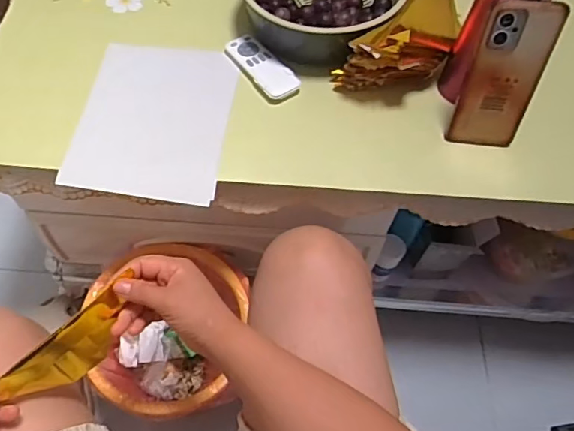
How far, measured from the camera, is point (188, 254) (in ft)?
2.579

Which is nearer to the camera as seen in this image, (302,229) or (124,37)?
(302,229)

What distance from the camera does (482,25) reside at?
0.566 metres

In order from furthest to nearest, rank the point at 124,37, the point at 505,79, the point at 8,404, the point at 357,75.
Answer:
the point at 124,37, the point at 357,75, the point at 505,79, the point at 8,404

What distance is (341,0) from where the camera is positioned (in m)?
0.739

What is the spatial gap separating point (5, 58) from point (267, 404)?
1.935 ft

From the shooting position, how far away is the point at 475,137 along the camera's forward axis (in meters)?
0.622

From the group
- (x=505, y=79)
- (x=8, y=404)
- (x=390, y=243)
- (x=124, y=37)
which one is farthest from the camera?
(x=390, y=243)

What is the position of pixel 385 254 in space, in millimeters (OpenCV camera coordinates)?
(158, 65, 864)

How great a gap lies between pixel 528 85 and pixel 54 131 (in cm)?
56.2

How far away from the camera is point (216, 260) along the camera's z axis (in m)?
0.785

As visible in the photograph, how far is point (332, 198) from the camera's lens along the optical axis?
627mm

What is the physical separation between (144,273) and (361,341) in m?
0.227

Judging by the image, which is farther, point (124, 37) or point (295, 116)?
point (124, 37)

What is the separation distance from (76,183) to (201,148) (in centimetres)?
16.0

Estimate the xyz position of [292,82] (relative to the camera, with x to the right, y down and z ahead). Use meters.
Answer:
(0.003, -0.175, 0.663)

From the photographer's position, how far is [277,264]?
0.555 meters

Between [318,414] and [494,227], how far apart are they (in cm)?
48.9

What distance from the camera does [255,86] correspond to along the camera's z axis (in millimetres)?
662

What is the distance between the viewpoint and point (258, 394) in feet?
1.449

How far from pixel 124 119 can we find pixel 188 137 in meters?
0.092

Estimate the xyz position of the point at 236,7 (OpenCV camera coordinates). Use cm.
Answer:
(-7.9, -31.4, 74.9)
